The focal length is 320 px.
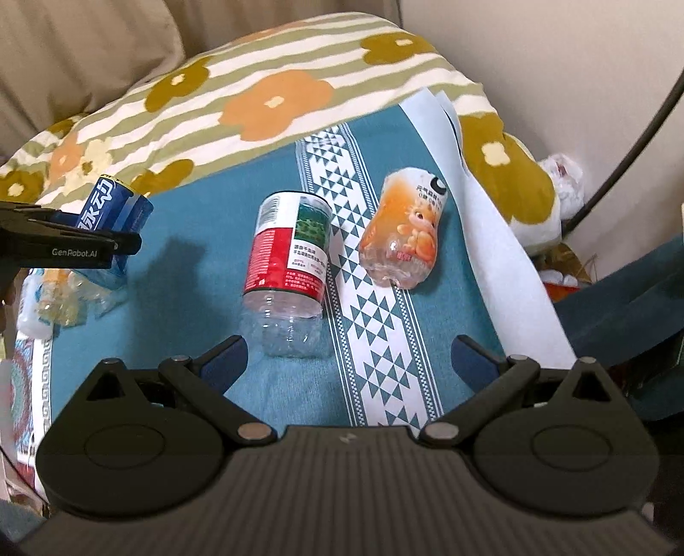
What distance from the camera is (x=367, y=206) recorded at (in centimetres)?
30.9

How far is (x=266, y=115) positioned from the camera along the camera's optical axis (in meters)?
0.688

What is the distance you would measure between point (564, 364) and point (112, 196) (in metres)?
0.357

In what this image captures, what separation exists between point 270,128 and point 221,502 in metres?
0.736

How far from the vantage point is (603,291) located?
334mm

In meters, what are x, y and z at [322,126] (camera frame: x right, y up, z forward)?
(-0.051, 0.301, 0.638)

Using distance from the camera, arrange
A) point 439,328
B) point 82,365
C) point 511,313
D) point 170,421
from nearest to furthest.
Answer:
point 170,421
point 511,313
point 439,328
point 82,365

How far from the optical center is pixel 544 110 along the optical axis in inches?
23.67

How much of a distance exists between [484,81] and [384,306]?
0.874 meters

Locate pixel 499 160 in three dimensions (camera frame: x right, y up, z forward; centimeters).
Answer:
(24.0, 16.8, 44.2)

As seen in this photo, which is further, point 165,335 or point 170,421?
point 165,335

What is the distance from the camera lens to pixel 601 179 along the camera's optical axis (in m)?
0.508

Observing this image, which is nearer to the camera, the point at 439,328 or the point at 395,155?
the point at 439,328

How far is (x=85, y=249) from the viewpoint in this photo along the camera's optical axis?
15.0 cm

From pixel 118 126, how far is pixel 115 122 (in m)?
0.042

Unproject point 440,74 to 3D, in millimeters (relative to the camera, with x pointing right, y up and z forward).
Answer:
(216, 442, 615)

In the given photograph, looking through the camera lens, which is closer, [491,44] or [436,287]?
[436,287]

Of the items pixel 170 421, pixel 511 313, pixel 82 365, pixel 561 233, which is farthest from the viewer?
pixel 561 233

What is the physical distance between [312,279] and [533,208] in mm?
407

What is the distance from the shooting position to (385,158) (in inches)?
13.17

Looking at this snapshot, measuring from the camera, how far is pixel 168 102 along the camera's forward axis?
2.609 ft

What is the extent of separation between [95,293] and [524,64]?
0.956 m

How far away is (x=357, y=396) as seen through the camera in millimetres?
233
